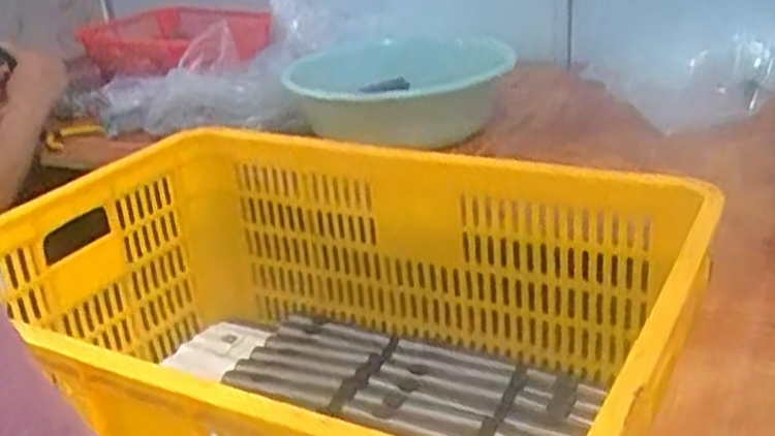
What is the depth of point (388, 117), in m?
1.024
